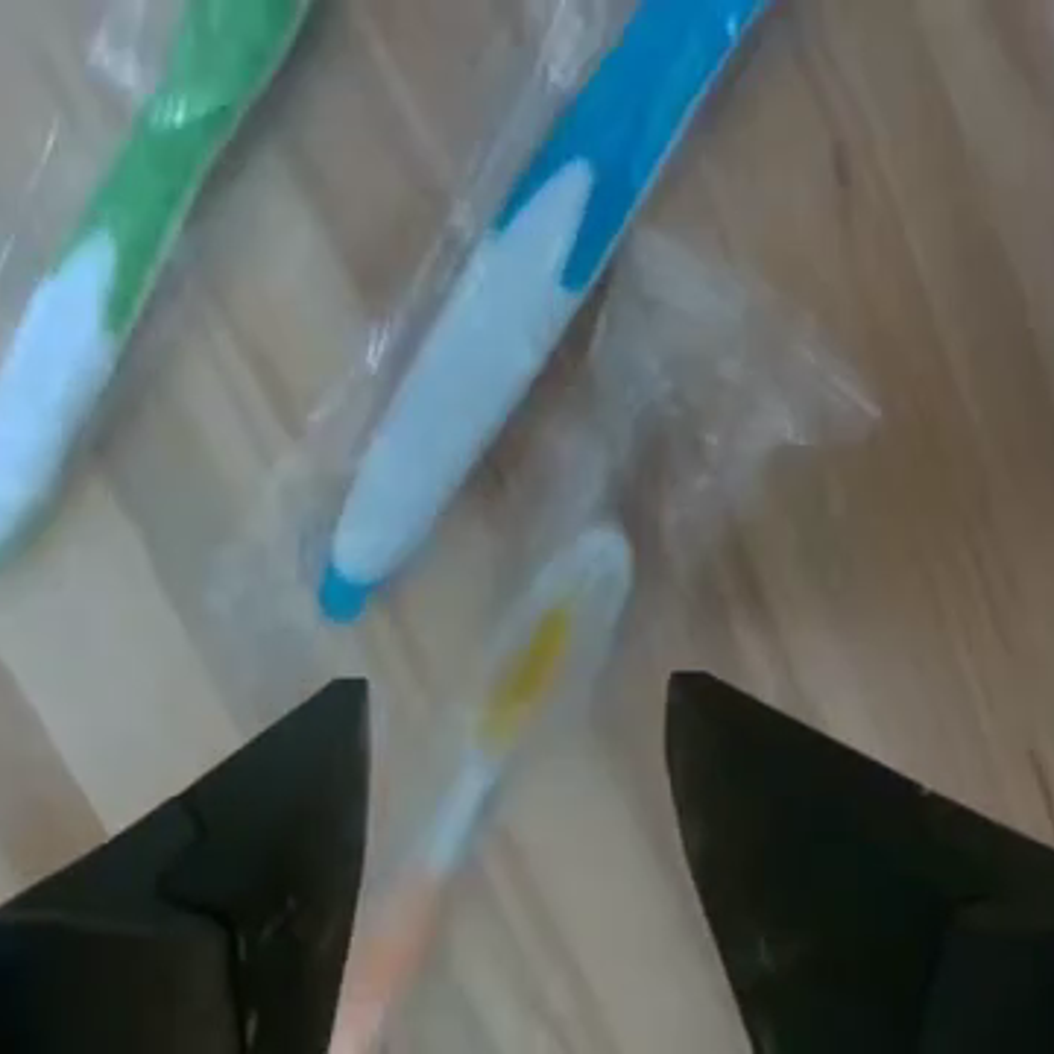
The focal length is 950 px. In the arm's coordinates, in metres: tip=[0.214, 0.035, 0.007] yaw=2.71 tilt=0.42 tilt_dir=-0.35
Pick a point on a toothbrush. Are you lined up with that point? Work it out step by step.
Toothbrush: pixel (42, 437)
Going straight down, the gripper lands at: (578, 631)
Error right in the picture: about -0.079 m
Error up in the picture: about 0.021 m
Picture right, in the arm's axes = (cos(yaw), sin(yaw)) = (cos(2.71), sin(2.71)) = (-0.908, 0.418)
Picture up, in the arm's axes = (-sin(yaw), cos(yaw)) = (-0.418, -0.908)
Move = error right * picture right + error up * picture up = -0.079 * (-0.908, 0.418) + 0.021 * (-0.418, -0.908) = (0.063, -0.052) m
Target = tip + move = (0.214, 0.035) + (0.063, -0.052) = (0.277, -0.017) m
Length of the move = sqrt(0.063^2 + (-0.052)^2) = 0.082 m
Lined up (within 0.02 m)? 0.082 >= 0.02, so no
